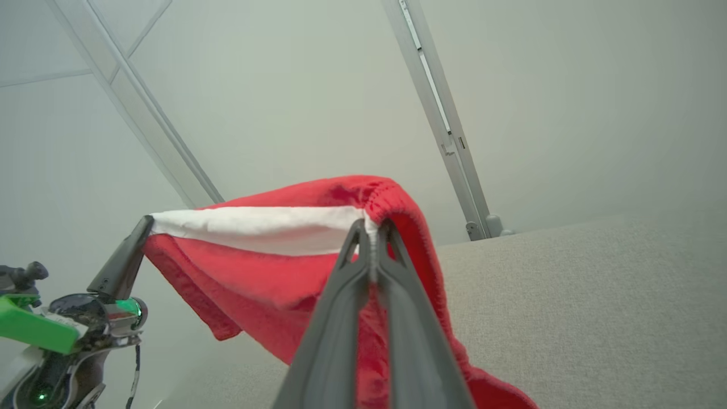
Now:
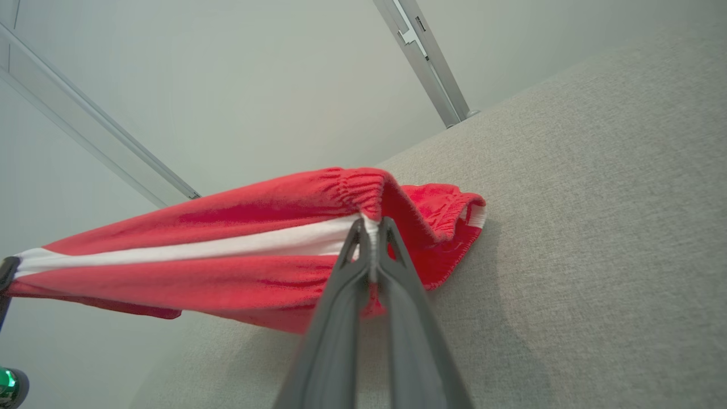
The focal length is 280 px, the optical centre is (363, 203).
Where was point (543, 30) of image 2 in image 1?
[561, 172]
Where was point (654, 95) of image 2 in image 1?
[613, 294]
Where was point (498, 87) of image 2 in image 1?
[516, 204]
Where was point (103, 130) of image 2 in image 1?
[173, 148]
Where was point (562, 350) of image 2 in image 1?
out of view
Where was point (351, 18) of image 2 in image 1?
[407, 124]
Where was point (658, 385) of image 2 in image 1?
out of view
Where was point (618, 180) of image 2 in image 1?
[571, 356]
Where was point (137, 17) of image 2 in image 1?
[234, 76]
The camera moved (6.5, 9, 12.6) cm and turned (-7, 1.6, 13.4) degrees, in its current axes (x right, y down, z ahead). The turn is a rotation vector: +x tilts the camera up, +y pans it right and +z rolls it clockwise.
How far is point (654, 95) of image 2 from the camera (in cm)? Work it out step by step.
In image 1: (613, 294)
Lens distortion: too large to triangulate
Estimated depth ~ 22.8 cm
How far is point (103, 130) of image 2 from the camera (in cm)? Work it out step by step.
In image 1: (173, 148)
Lens distortion: too large to triangulate
Estimated depth ~ 96.2 cm
